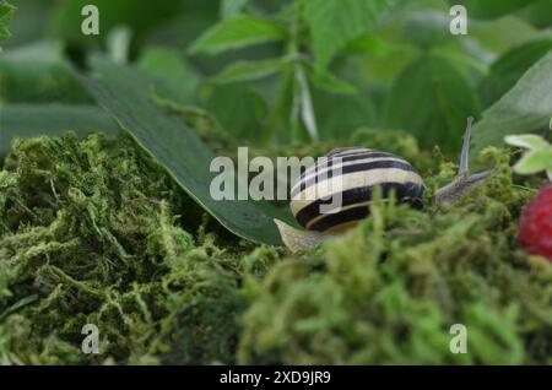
the striped snail shell at [351, 188] max extent (centimeters) = 2.0
straight-line distance the striped snail shell at [351, 188] to the green leaf at [178, 150] (centimeters) = 4.1
viewer distance to the green leaf at [178, 150] (centimeters) = 21.5
the striped snail shell at [351, 188] camera distance (centimeters) = 18.6
